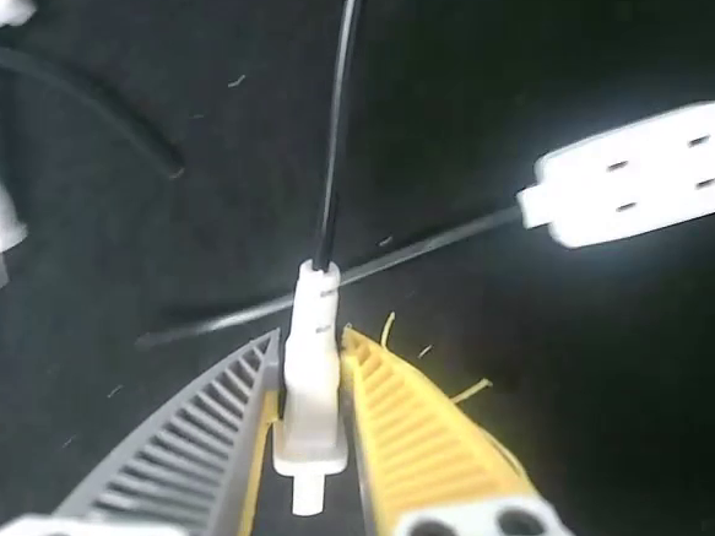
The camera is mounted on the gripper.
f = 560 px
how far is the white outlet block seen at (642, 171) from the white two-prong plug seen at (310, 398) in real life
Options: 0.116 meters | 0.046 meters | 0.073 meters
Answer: 0.116 meters
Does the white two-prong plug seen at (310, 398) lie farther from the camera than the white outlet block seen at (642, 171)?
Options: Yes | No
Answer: No
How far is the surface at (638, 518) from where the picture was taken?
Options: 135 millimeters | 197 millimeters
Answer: 197 millimeters
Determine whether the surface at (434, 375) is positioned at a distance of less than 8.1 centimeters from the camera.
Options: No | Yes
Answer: No
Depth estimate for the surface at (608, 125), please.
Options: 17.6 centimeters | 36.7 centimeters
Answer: 17.6 centimeters
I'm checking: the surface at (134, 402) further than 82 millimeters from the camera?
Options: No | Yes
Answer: Yes
